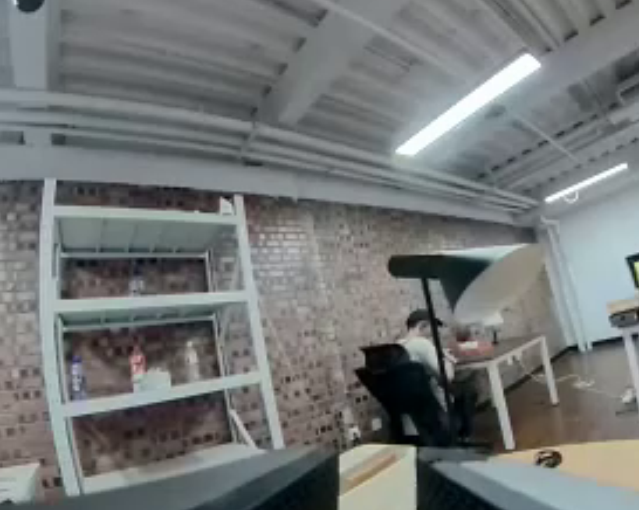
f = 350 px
Operator: Please report the distance between the lens and the spot at (312, 99).
(A) 239 centimeters
(B) 133 centimeters
Robot: A
Operator: does the camera sit more than 300 centimeters from the spot at (574, 319)
(A) Yes
(B) No
Robot: A
Operator: Figure out the depth difference between the spot at (616, 263) and the closer spot at (265, 501)
(A) 431 centimeters
(B) 792 centimeters
(C) 1459 centimeters
Robot: A
Operator: Are the camera and the spot at (410, 195) separated by more than 200 centimeters?
(A) No
(B) Yes
Robot: B
